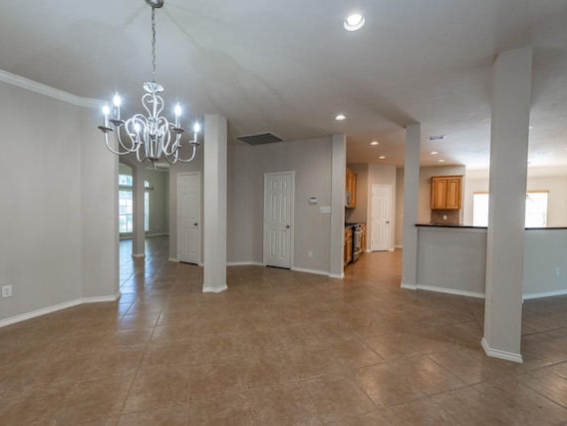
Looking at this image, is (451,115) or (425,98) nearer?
(425,98)

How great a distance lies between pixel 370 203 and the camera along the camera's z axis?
794 cm

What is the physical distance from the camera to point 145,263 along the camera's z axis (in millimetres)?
5944

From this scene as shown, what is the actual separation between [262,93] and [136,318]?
3144 millimetres

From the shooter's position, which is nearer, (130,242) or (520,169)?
(520,169)

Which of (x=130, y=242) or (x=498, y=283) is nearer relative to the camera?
(x=498, y=283)

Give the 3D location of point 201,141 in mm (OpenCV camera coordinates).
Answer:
(-1737, -1521, 5395)

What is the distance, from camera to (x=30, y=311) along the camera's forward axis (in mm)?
2959

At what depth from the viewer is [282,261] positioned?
5653 millimetres

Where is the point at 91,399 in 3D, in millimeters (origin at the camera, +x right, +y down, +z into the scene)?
(-1345, 1300, 1761)

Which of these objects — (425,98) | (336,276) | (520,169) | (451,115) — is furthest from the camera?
(336,276)

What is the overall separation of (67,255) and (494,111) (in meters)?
5.04

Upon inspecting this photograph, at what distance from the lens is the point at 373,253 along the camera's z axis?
781 cm

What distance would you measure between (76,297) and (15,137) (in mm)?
2077

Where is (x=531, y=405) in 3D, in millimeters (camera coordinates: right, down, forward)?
(1718, 1333, 1819)

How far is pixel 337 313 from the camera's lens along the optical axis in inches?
130

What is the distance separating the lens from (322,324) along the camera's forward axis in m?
2.98

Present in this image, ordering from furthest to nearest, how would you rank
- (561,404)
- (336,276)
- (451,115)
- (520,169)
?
1. (336,276)
2. (451,115)
3. (520,169)
4. (561,404)

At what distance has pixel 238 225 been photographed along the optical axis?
19.3 ft

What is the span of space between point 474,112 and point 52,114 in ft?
18.5

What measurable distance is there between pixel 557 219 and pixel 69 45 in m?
12.8

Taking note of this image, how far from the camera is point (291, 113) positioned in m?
3.85

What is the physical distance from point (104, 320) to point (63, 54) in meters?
2.82
